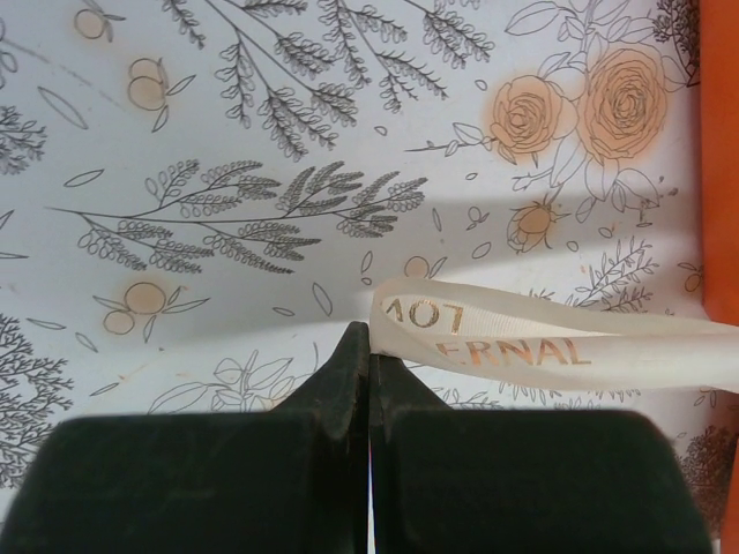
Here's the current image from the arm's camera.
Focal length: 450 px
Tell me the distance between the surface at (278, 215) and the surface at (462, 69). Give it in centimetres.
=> Roughly 7.6 centimetres.
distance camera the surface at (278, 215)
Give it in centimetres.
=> Its depth is about 14.4 centimetres.
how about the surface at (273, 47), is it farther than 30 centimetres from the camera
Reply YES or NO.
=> NO
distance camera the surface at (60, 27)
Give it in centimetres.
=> I'd estimate 11.7 centimetres.
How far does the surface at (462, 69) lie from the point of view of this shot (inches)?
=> The surface at (462, 69) sits about 5.8 inches away.
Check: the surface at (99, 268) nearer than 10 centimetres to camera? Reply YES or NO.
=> NO
